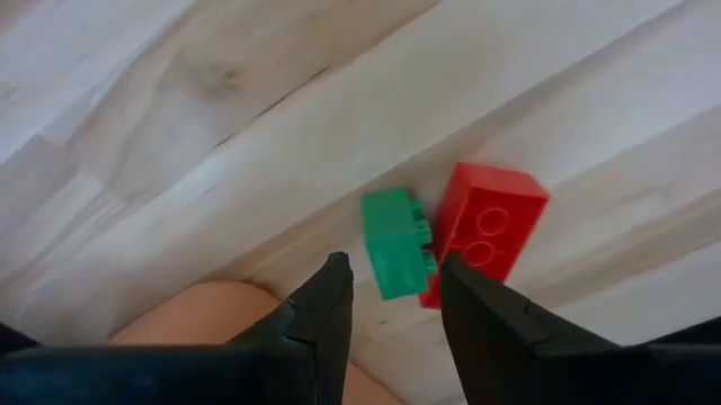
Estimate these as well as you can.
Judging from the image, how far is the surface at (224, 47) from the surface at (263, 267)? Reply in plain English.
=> About 98 mm apart.
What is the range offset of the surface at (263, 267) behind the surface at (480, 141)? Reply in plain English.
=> 31 mm more distance.
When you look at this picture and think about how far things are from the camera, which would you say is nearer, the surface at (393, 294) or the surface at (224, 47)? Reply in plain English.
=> It looks like the surface at (224, 47) is nearer.
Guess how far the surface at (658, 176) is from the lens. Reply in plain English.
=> Depth: 156 mm.
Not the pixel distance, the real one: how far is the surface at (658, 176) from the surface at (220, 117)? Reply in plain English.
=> Best guess: 183 mm.
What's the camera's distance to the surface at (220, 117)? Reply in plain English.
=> I'd say 135 mm.
